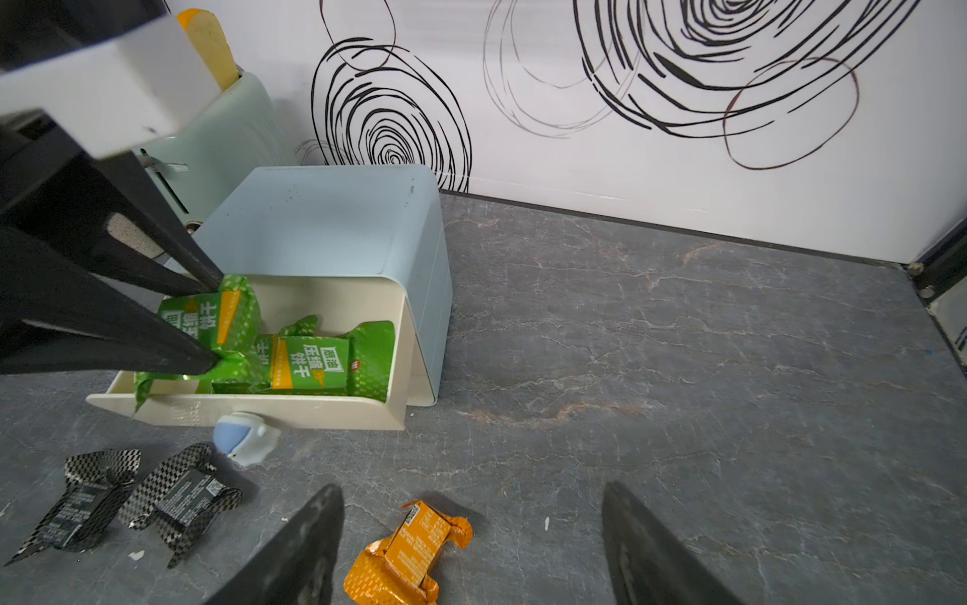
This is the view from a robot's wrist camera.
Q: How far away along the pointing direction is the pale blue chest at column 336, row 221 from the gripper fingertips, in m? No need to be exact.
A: 0.18 metres
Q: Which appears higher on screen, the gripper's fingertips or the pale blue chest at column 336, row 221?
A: the pale blue chest at column 336, row 221
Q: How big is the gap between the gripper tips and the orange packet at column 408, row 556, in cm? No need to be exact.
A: 19 centimetres
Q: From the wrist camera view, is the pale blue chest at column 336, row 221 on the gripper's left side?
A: yes
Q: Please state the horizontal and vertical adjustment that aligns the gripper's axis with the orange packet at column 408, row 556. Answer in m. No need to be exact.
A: left 0.05 metres, down 0.17 metres
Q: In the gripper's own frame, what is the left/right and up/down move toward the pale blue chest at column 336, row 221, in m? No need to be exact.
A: left 0.10 metres, up 0.03 metres
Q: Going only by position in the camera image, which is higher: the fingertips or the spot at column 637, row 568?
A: the fingertips
